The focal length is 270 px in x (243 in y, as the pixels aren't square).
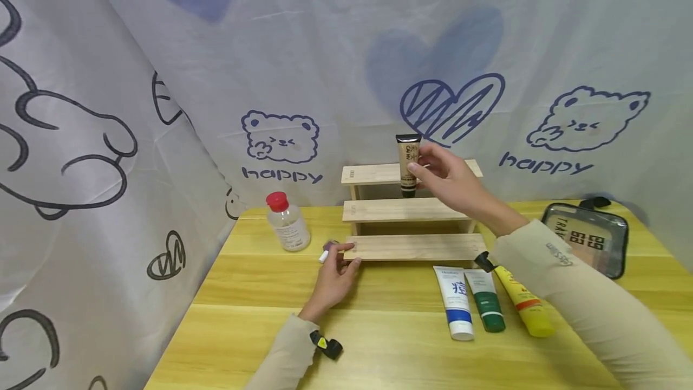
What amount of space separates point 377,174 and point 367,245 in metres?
0.178

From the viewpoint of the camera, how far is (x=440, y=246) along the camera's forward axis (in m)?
0.575

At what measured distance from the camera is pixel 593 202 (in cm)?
64.2

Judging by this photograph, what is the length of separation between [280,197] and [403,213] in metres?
0.271

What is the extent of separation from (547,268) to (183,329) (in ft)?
2.116

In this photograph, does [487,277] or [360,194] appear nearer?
[487,277]

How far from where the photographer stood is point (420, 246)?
1.918 ft

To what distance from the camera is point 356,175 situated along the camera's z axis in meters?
0.614

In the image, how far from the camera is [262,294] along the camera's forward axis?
58.7cm

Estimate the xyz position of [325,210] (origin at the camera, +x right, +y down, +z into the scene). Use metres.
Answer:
(-0.067, 0.047, 0.782)

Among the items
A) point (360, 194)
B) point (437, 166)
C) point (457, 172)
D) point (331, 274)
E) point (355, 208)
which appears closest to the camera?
point (457, 172)

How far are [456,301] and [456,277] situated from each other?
0.201ft

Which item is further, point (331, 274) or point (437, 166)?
point (331, 274)

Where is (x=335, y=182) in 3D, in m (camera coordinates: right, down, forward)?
(-0.033, -0.036, 0.712)

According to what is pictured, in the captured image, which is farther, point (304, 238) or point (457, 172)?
point (304, 238)

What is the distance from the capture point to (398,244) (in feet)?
1.969

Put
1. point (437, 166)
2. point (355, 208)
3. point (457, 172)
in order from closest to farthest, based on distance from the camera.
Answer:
point (457, 172) → point (437, 166) → point (355, 208)

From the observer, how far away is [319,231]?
0.725m

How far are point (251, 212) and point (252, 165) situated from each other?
0.207 metres

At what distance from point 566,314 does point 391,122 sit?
431mm

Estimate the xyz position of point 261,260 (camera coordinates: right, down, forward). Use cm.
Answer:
(-21.4, 17.8, 66.5)

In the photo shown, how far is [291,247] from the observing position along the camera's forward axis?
65.6 centimetres

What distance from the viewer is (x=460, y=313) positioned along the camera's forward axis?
492 millimetres
